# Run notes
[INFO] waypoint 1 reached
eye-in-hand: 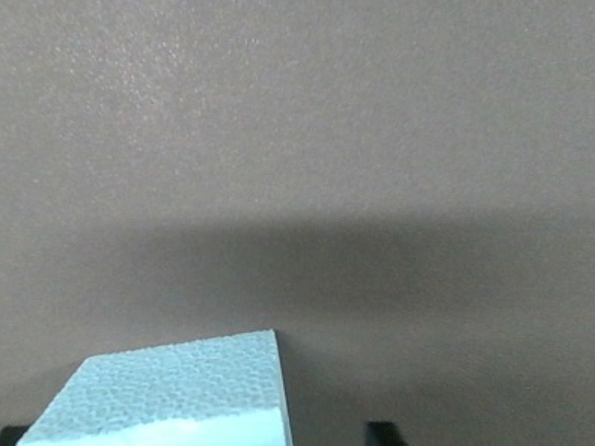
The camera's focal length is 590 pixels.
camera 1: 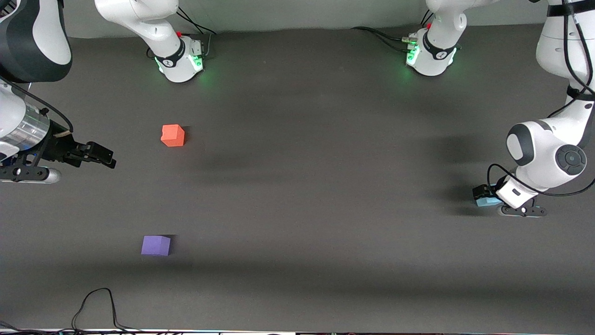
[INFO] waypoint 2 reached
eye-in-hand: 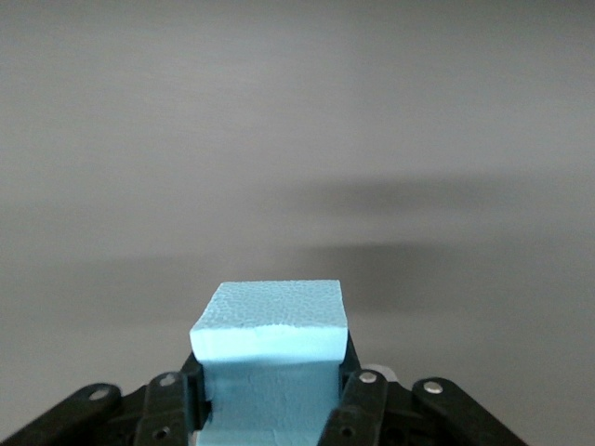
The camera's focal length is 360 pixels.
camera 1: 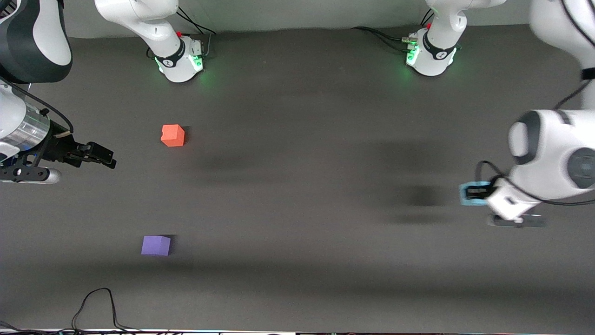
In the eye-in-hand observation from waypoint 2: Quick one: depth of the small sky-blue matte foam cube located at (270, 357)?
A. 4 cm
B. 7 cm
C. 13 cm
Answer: C
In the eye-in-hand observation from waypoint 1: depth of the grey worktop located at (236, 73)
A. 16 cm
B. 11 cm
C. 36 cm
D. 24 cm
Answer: A
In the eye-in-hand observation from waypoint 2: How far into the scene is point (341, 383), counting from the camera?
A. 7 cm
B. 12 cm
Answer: B
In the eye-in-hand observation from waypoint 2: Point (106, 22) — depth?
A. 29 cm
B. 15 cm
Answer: A
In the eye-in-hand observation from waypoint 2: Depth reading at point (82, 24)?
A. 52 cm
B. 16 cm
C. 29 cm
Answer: C
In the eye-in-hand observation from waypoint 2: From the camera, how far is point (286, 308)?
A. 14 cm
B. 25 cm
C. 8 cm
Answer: A
